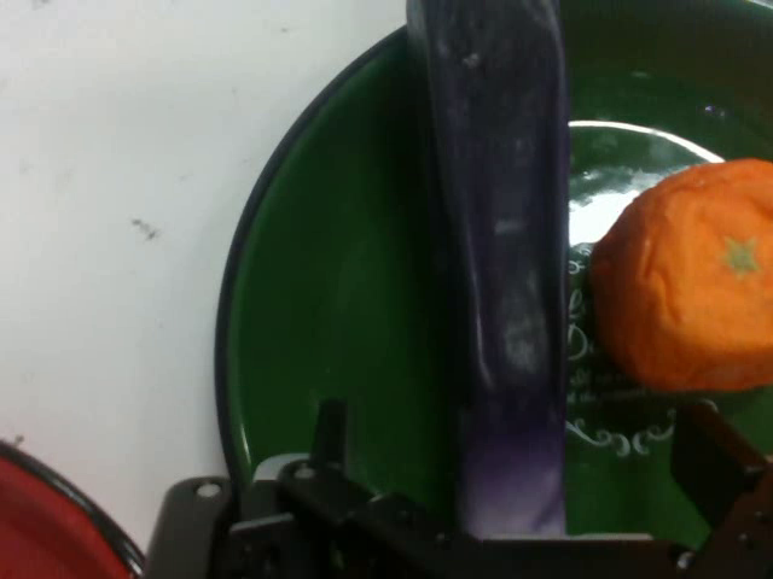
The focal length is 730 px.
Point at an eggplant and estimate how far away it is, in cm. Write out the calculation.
Pixel: (487, 57)
Edge pixels: (444, 271), (565, 259)
Size in pixels = sqrt((565 - 444)**2 + (271 - 259)**2) = 122 px
True size ~ 3.2 cm
Depth = focal length * true size / size in pixels = 730 * 3.2 / 122 = 19.1 cm
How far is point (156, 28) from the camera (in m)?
0.269
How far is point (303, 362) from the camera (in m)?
0.219
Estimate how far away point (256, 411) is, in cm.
20.6
